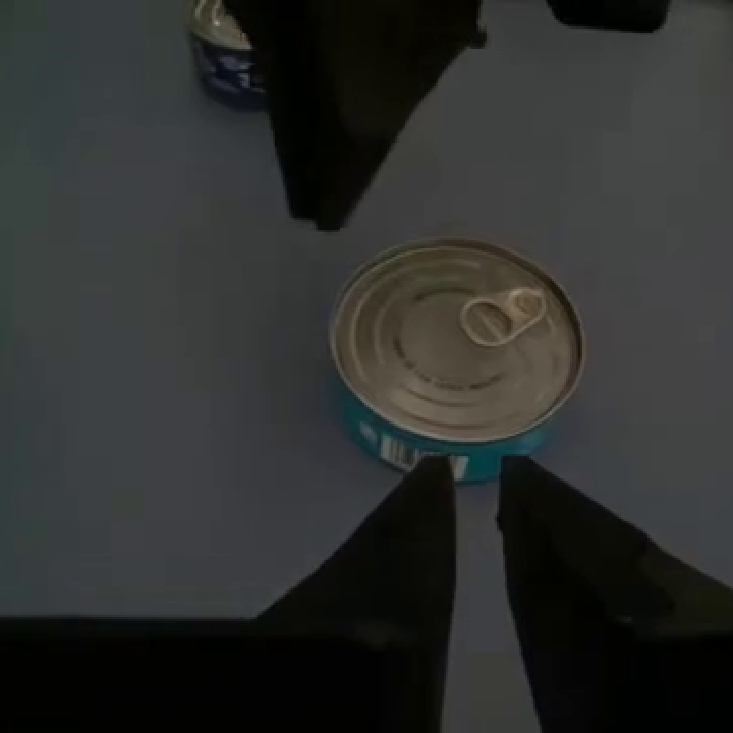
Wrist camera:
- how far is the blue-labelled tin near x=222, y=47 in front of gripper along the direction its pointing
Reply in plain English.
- The along-axis distance from the fingertips to the blue-labelled tin near x=222, y=47 works out to 25.5 centimeters.
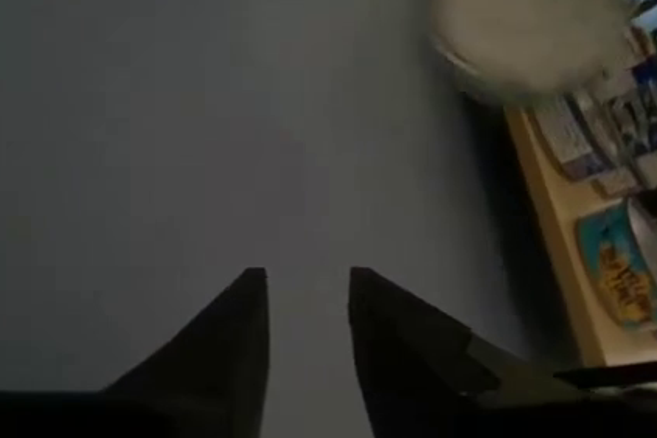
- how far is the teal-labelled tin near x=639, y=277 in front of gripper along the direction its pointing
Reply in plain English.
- The along-axis distance from the fingertips to the teal-labelled tin near x=639, y=277 works out to 17.3 centimeters.
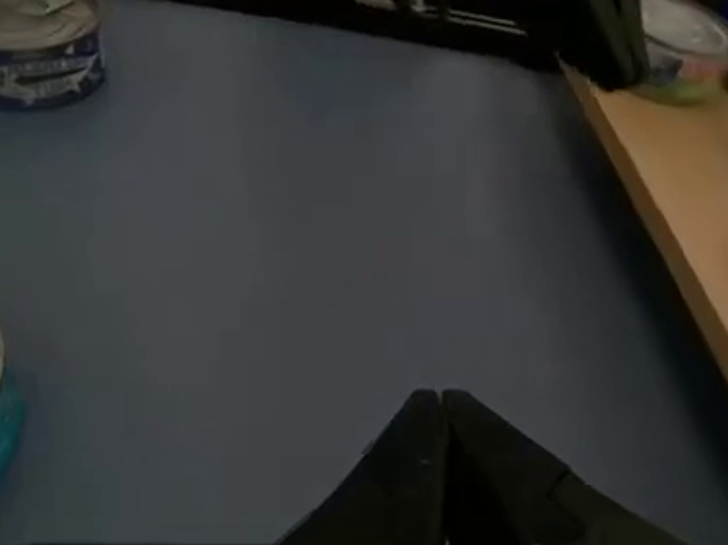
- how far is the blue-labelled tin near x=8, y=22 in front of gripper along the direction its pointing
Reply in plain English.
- The along-axis distance from the fingertips to the blue-labelled tin near x=8, y=22 works out to 24.1 centimeters.
